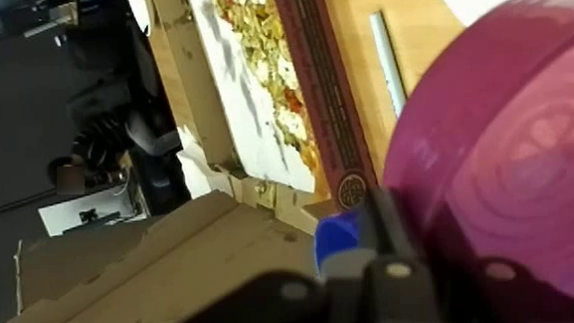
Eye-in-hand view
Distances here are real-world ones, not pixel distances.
distance from the spot at pixel (104, 67) to the spot at pixel (421, 197) is roughly 4.02 meters
The Euclidean distance from the spot at pixel (227, 61) to the spot at pixel (369, 30) measures 0.36 meters.
The camera is separated from the spot at pixel (421, 197) by 0.15 meters.
The camera depth at the spot at pixel (2, 227) is 3.89 meters.
The distance from the camera to the spot at pixel (29, 51) is 3.90 meters.
In camera coordinates, the spot at pixel (104, 67) has a depth of 4.00 meters.
The spot at pixel (6, 63) lies at roughly 3.87 meters from the camera.
Seen from the camera, the spot at pixel (369, 30) lies at a depth of 0.53 meters.
